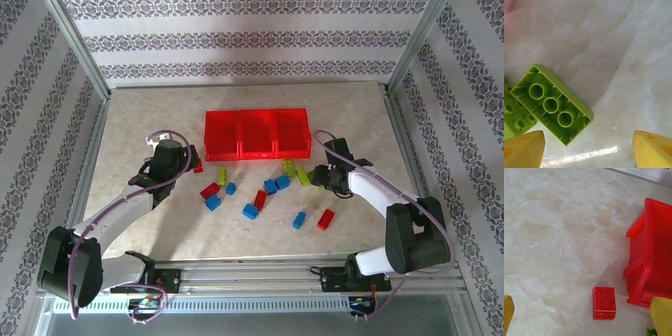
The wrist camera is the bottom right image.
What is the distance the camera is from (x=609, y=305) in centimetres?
20.8

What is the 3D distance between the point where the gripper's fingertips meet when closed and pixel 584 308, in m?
0.136

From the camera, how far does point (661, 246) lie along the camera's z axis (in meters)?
0.305

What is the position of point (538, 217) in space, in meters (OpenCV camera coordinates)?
(-0.104, -0.072, 0.281)

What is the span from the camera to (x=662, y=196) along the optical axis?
402 mm

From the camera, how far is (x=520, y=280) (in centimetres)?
21.7

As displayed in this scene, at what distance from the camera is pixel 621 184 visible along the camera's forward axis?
39.0cm

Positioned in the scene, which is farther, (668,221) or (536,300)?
(668,221)

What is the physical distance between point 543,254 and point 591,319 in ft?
0.448

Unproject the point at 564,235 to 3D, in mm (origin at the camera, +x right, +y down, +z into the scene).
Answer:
(-47, -34, 274)

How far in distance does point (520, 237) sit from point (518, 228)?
0.023m

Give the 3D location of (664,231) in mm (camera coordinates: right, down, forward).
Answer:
(159, -42, 294)

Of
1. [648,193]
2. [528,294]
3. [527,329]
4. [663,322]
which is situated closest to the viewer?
[663,322]

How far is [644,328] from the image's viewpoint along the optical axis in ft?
0.734

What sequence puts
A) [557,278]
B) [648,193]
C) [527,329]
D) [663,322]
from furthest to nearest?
[648,193] → [557,278] → [527,329] → [663,322]

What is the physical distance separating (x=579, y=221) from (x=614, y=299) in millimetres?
172

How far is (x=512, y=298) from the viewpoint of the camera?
202mm

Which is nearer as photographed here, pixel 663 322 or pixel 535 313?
pixel 663 322

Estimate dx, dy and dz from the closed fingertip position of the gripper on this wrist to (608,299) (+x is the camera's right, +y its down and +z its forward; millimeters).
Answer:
(36, 38, 119)

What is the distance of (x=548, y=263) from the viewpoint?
0.788 ft

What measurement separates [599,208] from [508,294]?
25.9 cm

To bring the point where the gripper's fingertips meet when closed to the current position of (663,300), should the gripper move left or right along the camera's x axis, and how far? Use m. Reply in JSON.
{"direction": "right", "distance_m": 0.050}

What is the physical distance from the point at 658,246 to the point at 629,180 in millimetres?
224

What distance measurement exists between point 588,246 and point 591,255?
22mm

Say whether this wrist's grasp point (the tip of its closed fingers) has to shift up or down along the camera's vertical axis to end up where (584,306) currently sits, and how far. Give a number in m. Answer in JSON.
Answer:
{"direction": "down", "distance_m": 0.052}

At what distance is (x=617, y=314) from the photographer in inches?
8.85
